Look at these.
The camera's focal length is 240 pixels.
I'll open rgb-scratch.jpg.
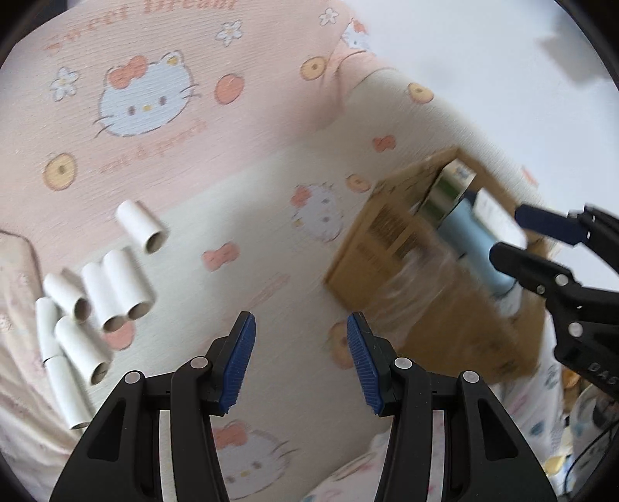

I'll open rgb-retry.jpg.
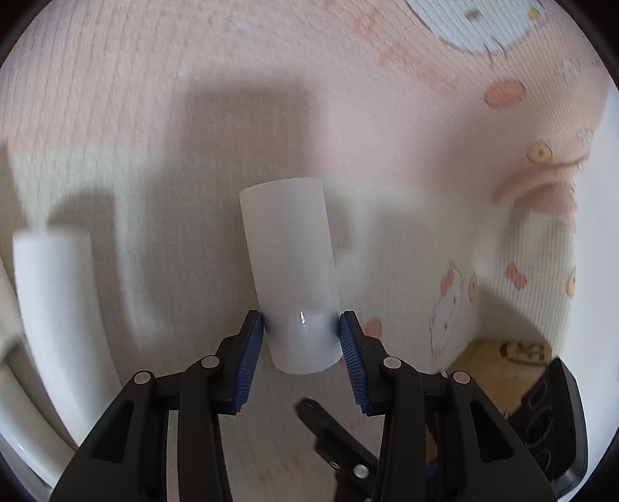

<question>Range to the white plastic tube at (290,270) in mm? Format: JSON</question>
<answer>{"value_mm": 111}</answer>
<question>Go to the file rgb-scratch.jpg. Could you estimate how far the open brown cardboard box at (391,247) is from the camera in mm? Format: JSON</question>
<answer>{"value_mm": 208}</answer>
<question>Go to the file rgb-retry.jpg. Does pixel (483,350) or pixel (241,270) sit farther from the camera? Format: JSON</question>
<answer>{"value": "pixel (483,350)"}</answer>
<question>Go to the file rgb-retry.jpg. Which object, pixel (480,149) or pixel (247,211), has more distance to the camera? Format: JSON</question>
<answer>{"value": "pixel (480,149)"}</answer>
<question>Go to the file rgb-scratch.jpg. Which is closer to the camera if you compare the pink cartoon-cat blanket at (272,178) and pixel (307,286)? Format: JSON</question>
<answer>{"value": "pixel (307,286)"}</answer>
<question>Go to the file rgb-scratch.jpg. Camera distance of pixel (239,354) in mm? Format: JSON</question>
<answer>{"value_mm": 87}</answer>
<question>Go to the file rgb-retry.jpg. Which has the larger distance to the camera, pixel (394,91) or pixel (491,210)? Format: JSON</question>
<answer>{"value": "pixel (491,210)"}</answer>
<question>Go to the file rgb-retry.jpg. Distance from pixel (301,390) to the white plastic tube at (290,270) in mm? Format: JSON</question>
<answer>{"value_mm": 98}</answer>
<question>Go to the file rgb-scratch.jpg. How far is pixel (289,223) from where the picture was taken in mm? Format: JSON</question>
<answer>{"value_mm": 400}</answer>
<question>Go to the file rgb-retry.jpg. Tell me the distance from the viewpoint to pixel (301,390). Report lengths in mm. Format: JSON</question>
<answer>{"value_mm": 151}</answer>
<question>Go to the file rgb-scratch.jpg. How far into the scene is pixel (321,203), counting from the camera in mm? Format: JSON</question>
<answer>{"value_mm": 440}</answer>
